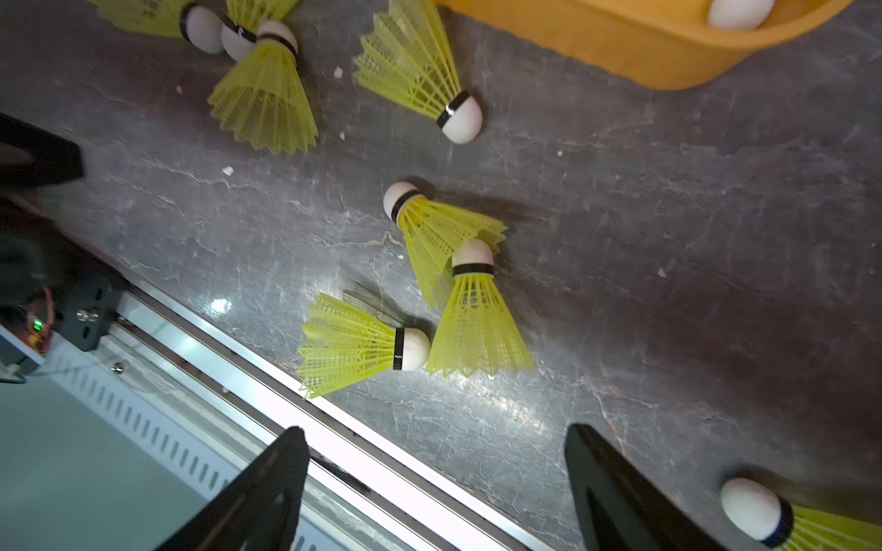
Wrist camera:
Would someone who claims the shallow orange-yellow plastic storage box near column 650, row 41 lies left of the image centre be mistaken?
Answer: Yes
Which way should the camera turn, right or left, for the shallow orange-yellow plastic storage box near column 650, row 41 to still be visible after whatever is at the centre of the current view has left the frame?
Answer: Right
